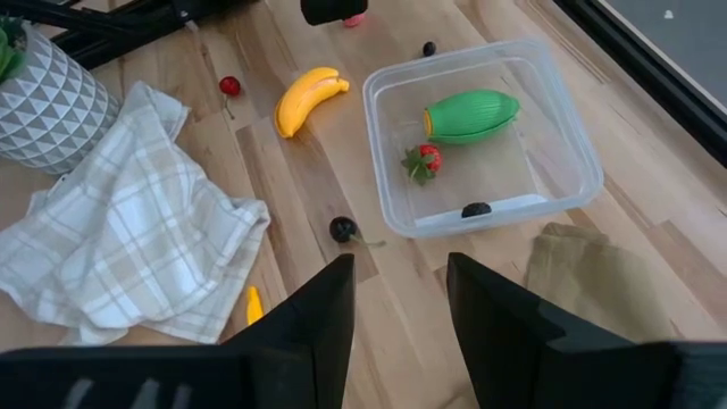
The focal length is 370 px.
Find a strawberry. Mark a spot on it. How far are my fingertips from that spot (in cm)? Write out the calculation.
Where the fingertips would meet: pixel (406, 267), depth: about 10.9 cm
Strawberry: pixel (423, 163), depth: about 34.3 cm
Forward = object depth - fingertip depth = 34.3 - 10.9 = 23.4 cm
Right of the fingertips: about 3.8 cm
Down from the fingertips: about -5.7 cm
Distance = sqrt(forward^2 + right^2 + down^2) = sqrt(23.4^2 + 3.8^2 + (-5.7)^2) = 24.4 cm
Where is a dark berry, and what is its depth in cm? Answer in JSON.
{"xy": [429, 47], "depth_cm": 42.4}
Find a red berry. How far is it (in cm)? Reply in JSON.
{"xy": [231, 86], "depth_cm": 44.2}
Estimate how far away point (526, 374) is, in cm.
6.3
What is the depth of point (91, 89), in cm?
41.5
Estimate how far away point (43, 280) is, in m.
0.352
